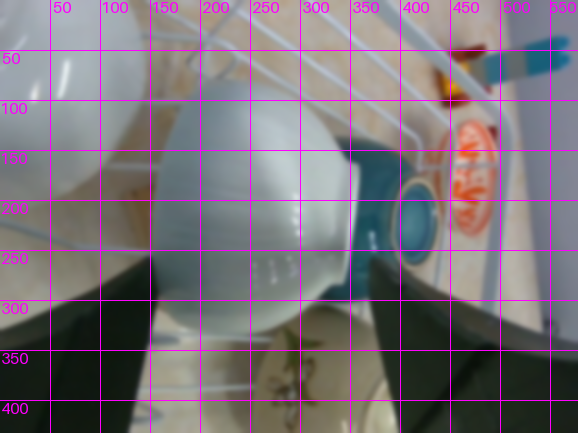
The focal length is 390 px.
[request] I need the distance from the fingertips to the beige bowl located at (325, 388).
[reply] 11.3 cm
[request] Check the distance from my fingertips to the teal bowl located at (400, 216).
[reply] 12.0 cm
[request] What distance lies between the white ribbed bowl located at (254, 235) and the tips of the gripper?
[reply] 2.7 cm
